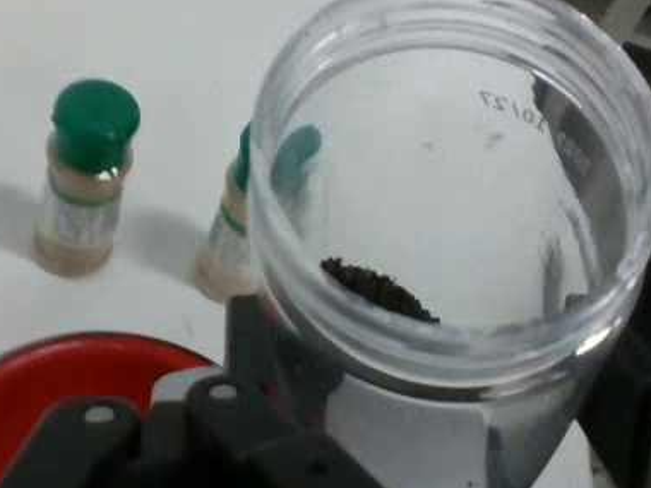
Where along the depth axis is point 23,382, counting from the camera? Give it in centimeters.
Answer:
39.4 cm
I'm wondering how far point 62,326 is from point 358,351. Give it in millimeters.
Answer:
340 mm
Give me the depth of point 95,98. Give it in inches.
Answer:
16.7 in
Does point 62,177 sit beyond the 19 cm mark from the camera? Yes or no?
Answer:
yes
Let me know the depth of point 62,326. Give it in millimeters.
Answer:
472 mm
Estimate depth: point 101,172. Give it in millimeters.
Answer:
433 mm
